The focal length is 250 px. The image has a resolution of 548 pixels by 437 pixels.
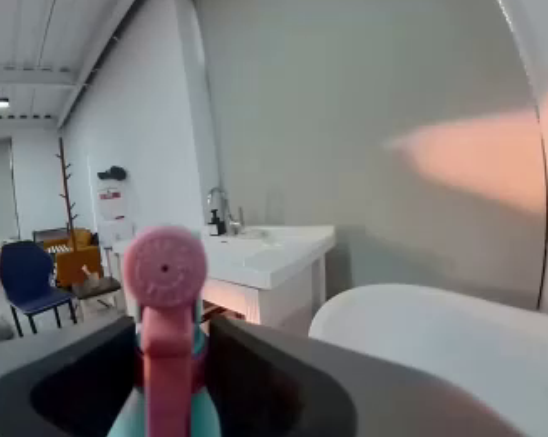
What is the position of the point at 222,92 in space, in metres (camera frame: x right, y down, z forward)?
(-0.291, -0.799, 1.479)

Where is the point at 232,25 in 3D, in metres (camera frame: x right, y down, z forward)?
(-0.177, -1.197, 1.330)

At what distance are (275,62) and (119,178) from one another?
1.708 metres

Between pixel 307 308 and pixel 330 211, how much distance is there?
46.1cm

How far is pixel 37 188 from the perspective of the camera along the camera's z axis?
3.150 meters

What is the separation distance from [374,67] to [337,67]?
0.167 metres

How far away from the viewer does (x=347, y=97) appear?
110.1 cm

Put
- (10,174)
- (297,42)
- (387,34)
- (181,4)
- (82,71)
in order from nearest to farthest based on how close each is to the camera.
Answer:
1. (387,34)
2. (297,42)
3. (181,4)
4. (82,71)
5. (10,174)

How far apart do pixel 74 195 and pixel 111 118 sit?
7.958ft

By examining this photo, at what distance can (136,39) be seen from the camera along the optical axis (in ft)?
5.418

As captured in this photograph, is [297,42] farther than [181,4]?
No

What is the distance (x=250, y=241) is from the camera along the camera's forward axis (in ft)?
3.989

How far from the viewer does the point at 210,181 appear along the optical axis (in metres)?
1.553

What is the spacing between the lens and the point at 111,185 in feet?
6.520

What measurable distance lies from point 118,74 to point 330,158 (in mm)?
2215

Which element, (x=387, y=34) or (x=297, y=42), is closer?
(x=387, y=34)

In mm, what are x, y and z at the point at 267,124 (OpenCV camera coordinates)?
(-18, -504, 1346)

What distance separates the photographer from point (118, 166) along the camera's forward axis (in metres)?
2.168

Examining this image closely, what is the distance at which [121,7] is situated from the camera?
143.4 centimetres

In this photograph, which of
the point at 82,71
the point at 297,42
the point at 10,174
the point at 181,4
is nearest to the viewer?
the point at 297,42

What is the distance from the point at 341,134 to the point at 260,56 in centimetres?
64.2

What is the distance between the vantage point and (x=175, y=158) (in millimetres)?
1587

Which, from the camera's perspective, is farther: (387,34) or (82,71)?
(82,71)
